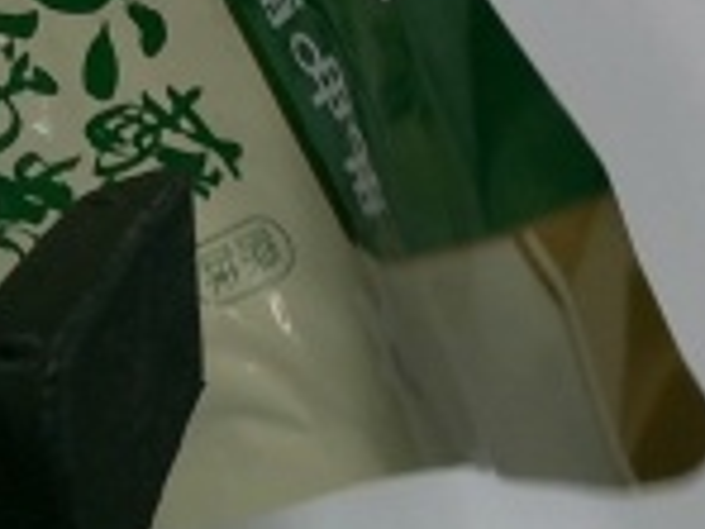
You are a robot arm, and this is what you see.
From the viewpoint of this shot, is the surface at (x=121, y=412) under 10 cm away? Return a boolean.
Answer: True
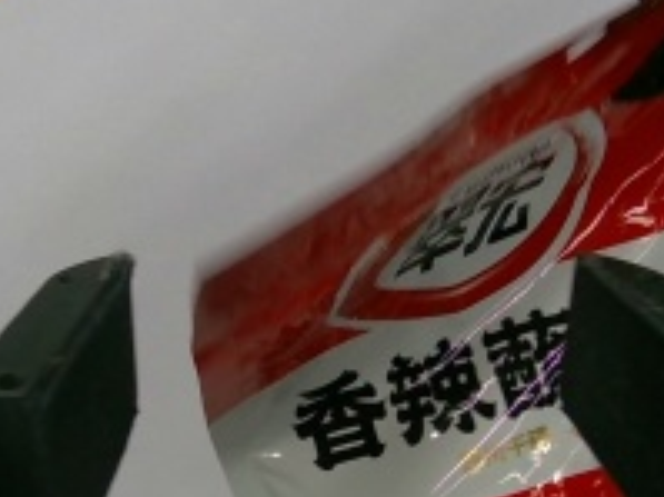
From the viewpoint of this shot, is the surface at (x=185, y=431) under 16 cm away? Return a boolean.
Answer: False
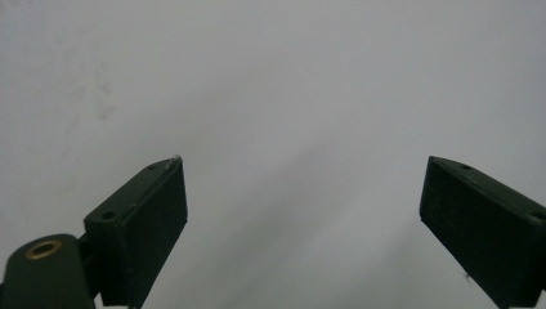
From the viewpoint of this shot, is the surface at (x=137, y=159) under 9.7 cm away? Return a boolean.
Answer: False
